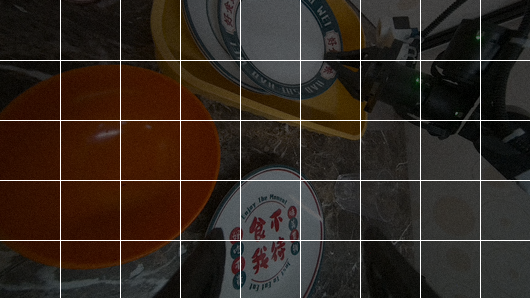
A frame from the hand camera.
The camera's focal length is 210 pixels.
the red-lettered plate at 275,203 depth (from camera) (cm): 30.9
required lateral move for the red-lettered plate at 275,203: left
